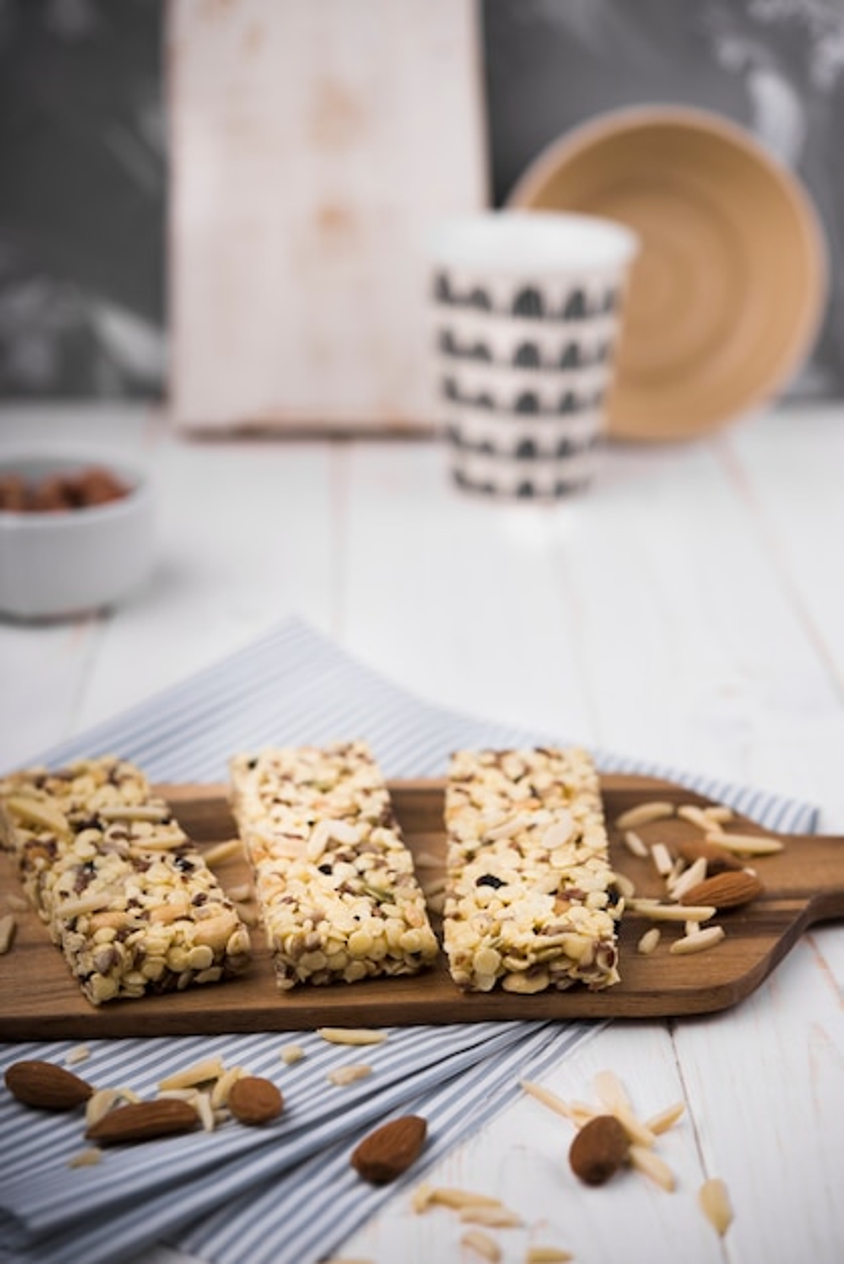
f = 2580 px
How wide must the gripper open to fit around the scattered almond slice near (461, 1198)?
about 0.4 centimetres

Does the paper cup near (525, 346) stretch wider than 13 centimetres? (Y/N)
N

The sliced almond sliver near (748, 843), length end to end?
about 1.9 centimetres

Of the whole almond near (144, 1121) and the paper cup near (525, 346), which sits deeper in the scene?
the paper cup

how long the paper cup near (525, 346) in real life
about 10.0 centimetres

Of the scattered almond slice near (461, 1198) and the round wooden bowl near (695, 261), which sits deeper in the scene?
the round wooden bowl

Estimate the physical length of the whole almond near (144, 1121) from the picture.
about 2.4 centimetres

From this vantage point, how far off is the sliced almond sliver near (748, 843)?
about 64.3 centimetres

